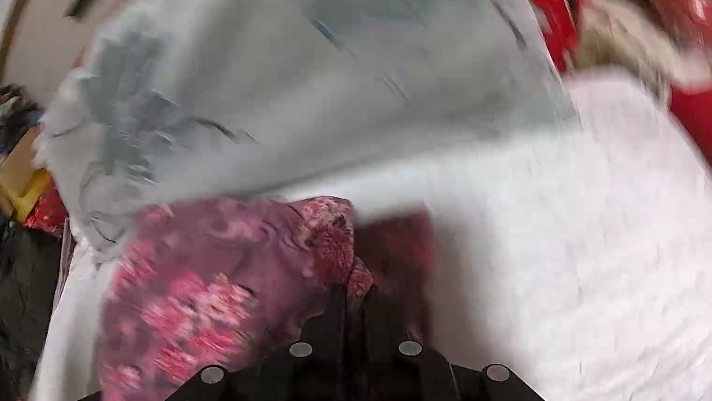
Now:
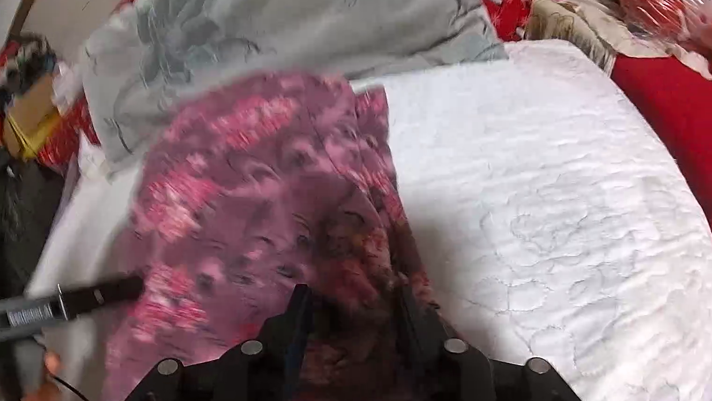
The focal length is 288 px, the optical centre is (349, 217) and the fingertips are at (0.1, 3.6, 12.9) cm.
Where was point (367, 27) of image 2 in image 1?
[388, 88]
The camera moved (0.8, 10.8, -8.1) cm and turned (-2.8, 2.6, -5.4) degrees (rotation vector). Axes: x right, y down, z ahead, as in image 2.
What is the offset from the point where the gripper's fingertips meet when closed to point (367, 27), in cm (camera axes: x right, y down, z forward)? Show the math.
Same point in image 1: (388, 88)
Lens distortion: too large to triangulate
Depth ≈ 25.6 cm
Right of the camera ≈ 1.9 cm
Down from the camera ≈ -20.1 cm
From the fingertips = (right, down, depth) - fingertips = (1.9, -20.1, 25.6) - (0.1, 3.6, 12.9) = (1.8, -23.7, 12.7) cm
If I closed now, would that point be between the fingertips? no
